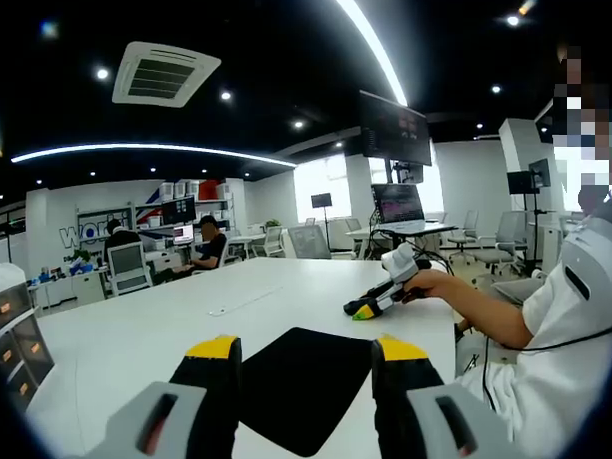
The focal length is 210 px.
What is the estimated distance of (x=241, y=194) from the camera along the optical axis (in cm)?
611.3

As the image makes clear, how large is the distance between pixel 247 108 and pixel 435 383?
3630 mm

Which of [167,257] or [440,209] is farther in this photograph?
[440,209]

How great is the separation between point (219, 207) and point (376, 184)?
210.28 inches

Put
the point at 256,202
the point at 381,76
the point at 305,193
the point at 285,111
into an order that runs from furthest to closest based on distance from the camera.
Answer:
the point at 256,202
the point at 305,193
the point at 285,111
the point at 381,76

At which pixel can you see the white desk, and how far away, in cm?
[184,316], 50.4 cm

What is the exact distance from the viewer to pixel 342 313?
486mm

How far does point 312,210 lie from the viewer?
19.082ft

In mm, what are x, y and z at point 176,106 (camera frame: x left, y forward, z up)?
(1434, 1719, 1391)

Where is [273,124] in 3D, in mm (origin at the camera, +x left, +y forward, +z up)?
(619, 3648, 2014)

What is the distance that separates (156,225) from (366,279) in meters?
4.749

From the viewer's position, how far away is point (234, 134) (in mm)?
3770

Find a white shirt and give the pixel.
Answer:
(543, 356)

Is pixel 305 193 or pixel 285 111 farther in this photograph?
pixel 305 193

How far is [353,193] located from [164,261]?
4390 mm

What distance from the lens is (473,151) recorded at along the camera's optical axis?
3.228 m

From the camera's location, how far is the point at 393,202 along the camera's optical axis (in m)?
1.062

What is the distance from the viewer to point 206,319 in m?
0.491

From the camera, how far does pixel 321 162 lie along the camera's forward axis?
221.19 inches
